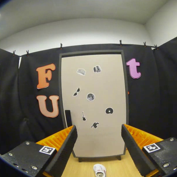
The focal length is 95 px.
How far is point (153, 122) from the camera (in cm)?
101.6
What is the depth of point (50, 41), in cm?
147.4
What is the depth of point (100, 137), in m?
0.484
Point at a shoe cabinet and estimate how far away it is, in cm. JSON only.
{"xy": [94, 103], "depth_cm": 49.3}
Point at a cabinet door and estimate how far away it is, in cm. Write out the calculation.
Pixel: (94, 138)
Edges: (62, 106), (128, 103)
Size in pixels = sqrt((128 - 62)^2 + (106 - 103)^2) = 66 px
True size: about 36.0 cm
Depth = focal length * true size / size in pixels = 95 * 36.0 / 66 = 51.8 cm
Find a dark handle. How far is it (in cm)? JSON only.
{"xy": [68, 118], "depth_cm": 46.5}
